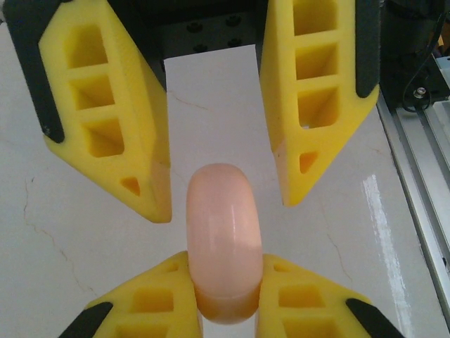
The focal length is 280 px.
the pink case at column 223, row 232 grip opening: 0.8 inches
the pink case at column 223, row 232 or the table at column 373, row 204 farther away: The table
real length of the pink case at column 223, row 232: 1.7 inches
